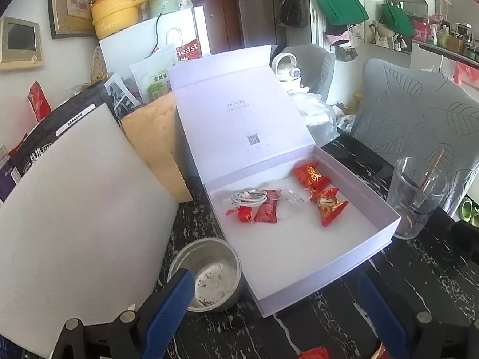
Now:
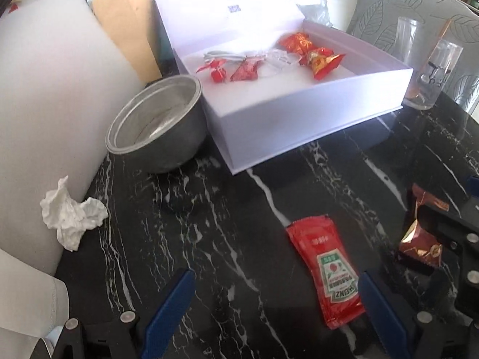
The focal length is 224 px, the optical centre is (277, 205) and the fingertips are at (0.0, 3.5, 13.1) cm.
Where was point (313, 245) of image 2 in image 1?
out of view
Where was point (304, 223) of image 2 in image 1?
[308, 353]
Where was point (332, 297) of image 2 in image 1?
out of view
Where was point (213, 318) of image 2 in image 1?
out of view
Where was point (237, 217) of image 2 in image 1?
[268, 346]
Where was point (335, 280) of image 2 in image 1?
out of view
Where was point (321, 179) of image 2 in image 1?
[321, 321]
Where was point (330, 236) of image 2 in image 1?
out of view
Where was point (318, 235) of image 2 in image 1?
out of view
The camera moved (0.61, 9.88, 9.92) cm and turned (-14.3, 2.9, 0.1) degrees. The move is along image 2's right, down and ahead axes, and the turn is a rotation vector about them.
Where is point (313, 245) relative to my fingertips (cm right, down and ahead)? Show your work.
Match in image 1: out of view, so can't triangulate
Depth by eye ≈ 14.1 cm
Right of the camera = (x - centre x) × depth / focal length = (313 - 277) × 14.1 / 224 = 2.3 cm
Down from the camera = (y - centre y) × depth / focal length = (245 - 205) × 14.1 / 224 = 2.5 cm
Offset = (right, down, depth) - fingertips = (2.3, 2.5, 14.1) - (0.0, 3.5, 13.1) = (2.3, -1.0, 1.0) cm
If I closed now, would that point be between the fingertips? maybe
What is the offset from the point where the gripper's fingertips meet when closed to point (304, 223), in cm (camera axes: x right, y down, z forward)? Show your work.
Match in image 1: (308, 353)
Lens distortion: too large to triangulate
Depth by eye ≈ 15.1 cm
Right of the camera = (x - centre x) × depth / focal length = (304 - 277) × 15.1 / 224 = 1.8 cm
Down from the camera = (y - centre y) × depth / focal length = (223 - 205) × 15.1 / 224 = 1.2 cm
Offset = (right, down, depth) - fingertips = (1.8, 1.2, 15.1) - (0.0, 3.5, 13.1) = (1.8, -2.3, 2.0) cm
If I closed now, would that point be between the fingertips? no
